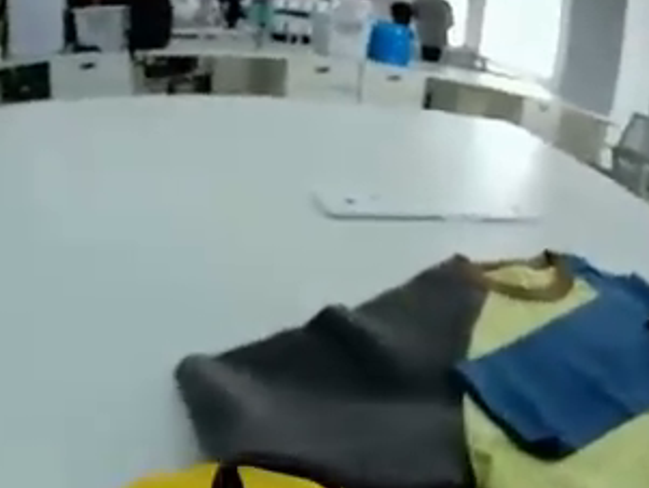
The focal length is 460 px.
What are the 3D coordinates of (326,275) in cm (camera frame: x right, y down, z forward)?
(0.2, 2.3, 34.7)

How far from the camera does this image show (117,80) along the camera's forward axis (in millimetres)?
1982

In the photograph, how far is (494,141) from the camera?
89.7cm

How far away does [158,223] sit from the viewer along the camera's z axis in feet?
1.25

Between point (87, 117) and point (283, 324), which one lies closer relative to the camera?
point (283, 324)

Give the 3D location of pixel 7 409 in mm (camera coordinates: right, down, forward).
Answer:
(-160, 85, 182)

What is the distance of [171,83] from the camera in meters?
4.40

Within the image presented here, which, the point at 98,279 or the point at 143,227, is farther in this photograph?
the point at 143,227

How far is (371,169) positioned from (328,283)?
0.938 feet

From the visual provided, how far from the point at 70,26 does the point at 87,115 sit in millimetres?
1658

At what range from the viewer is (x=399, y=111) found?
100.5cm

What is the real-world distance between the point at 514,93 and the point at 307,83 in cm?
144.4

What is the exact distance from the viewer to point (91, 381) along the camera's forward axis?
0.21 meters

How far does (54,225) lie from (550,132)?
3.27 meters

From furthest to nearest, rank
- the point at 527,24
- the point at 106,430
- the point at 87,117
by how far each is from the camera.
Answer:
1. the point at 527,24
2. the point at 87,117
3. the point at 106,430

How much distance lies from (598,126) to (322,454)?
3737 millimetres

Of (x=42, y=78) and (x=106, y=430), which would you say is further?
(x=42, y=78)

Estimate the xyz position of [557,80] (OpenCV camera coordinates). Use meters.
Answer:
(2.330, -1.565, 3.839)

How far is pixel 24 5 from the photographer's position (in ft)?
5.34

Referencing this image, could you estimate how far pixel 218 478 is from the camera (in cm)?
10.3

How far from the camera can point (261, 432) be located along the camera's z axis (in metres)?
0.19

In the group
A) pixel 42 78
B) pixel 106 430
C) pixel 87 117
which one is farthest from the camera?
pixel 42 78

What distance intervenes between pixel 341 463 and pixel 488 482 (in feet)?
0.26
